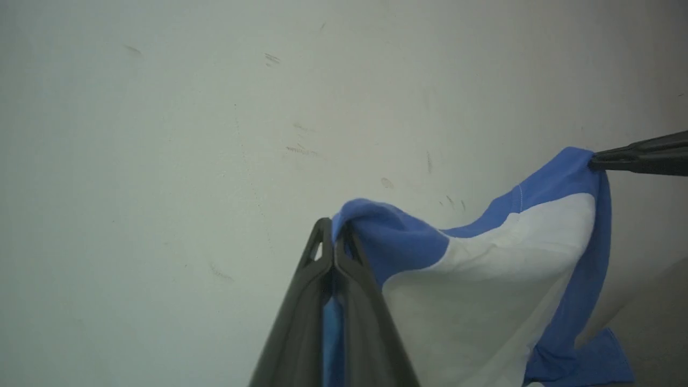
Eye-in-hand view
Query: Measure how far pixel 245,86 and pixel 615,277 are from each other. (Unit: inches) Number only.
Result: 23.2
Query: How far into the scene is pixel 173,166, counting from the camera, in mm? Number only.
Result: 231
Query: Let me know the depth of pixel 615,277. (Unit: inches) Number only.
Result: 15.4
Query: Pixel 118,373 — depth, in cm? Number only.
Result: 22.2
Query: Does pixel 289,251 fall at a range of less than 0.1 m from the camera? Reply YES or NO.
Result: NO.
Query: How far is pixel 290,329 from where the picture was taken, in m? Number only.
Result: 0.057
